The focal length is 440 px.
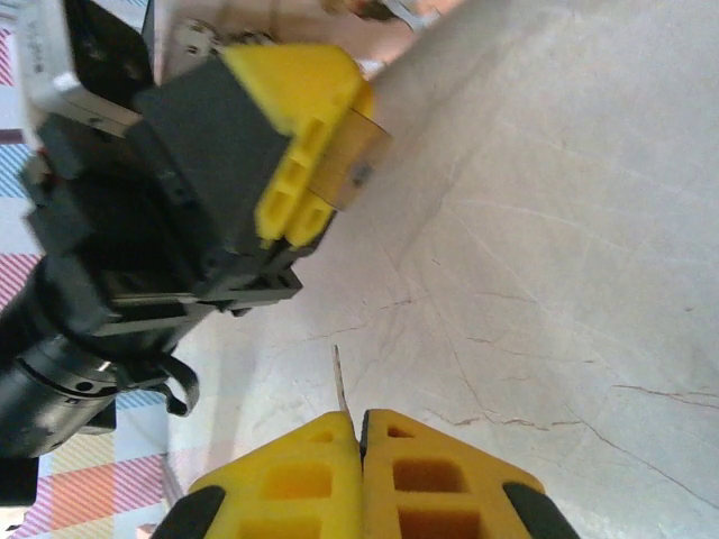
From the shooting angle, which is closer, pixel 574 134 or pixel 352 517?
pixel 352 517

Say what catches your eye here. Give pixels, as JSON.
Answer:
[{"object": "key", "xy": [338, 389]}]

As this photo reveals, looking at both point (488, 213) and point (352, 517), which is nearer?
point (352, 517)

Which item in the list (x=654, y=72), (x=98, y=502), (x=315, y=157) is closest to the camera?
(x=654, y=72)

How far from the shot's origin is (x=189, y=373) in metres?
0.172

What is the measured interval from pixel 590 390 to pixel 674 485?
27 mm

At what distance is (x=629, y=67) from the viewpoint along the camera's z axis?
0.373 ft

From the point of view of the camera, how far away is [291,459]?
0.234ft

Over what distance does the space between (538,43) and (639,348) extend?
0.313 ft

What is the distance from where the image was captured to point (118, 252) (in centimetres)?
12.8

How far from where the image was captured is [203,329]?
50.6 centimetres

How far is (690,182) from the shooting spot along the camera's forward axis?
0.102m

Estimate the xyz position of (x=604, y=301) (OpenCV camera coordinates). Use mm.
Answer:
(68, 8, 119)

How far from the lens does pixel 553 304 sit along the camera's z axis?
13.2 cm

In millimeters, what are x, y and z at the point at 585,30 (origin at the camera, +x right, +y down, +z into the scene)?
(65, -68, 123)

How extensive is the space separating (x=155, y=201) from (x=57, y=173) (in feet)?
0.089

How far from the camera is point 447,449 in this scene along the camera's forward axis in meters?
0.073

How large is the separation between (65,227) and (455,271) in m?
0.126
